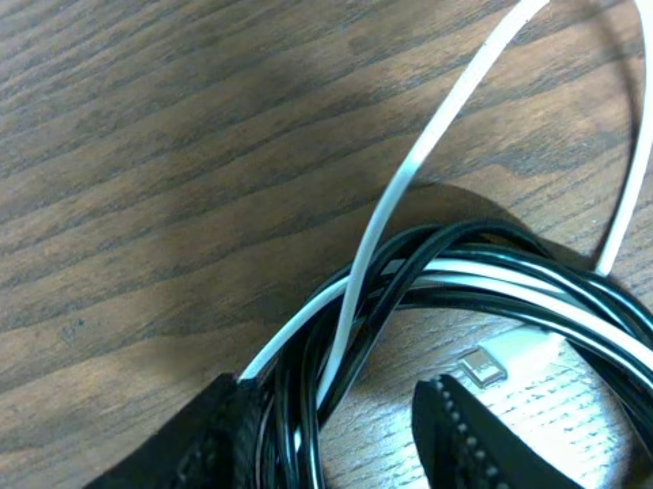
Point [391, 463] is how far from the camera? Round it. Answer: 5 in
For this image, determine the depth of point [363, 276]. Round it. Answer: 4 in
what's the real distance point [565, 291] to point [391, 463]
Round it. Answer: 3 in
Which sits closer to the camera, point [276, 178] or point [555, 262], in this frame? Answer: point [555, 262]
